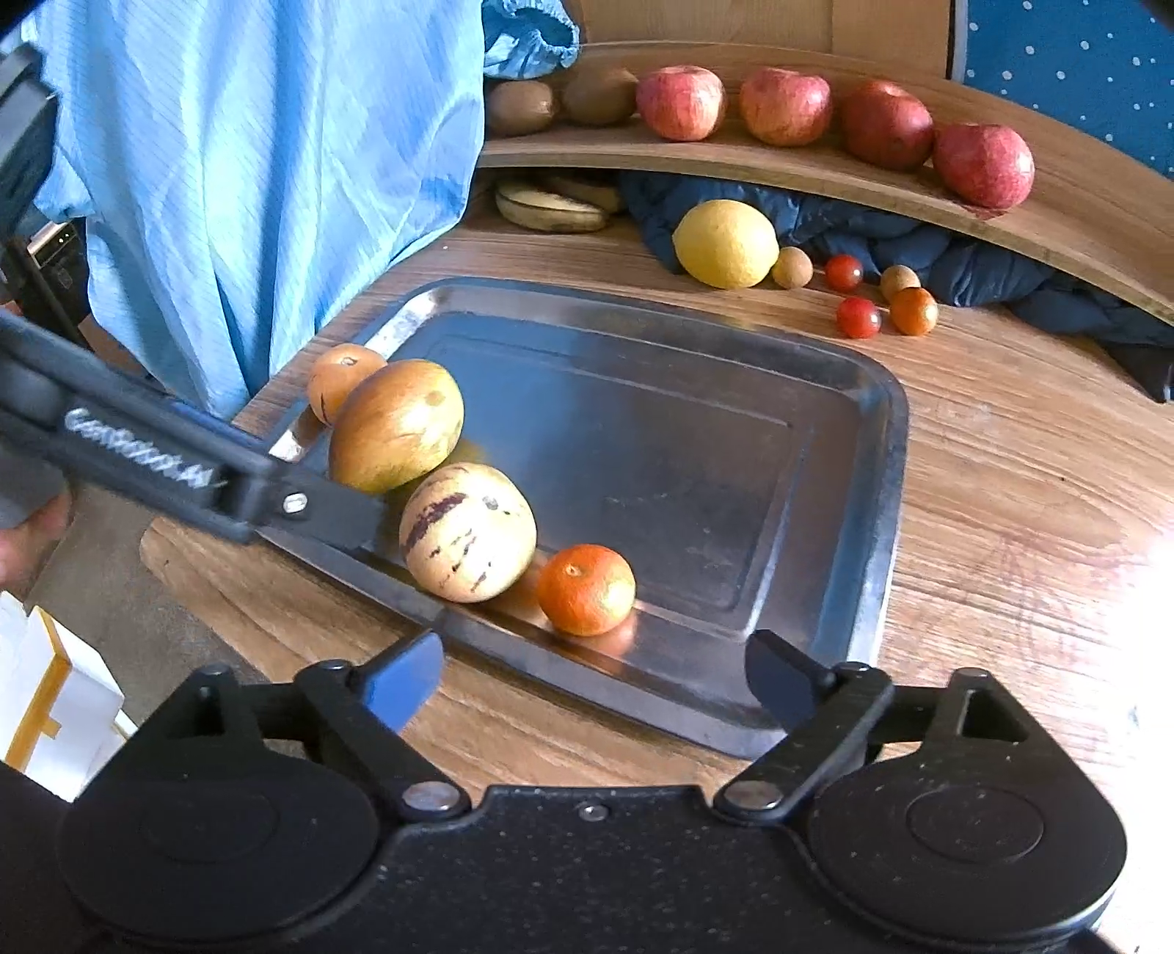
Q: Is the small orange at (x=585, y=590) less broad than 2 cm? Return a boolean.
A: false
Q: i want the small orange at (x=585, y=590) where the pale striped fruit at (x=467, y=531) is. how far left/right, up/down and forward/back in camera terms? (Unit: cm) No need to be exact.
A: 4 cm left, 2 cm up, 0 cm back
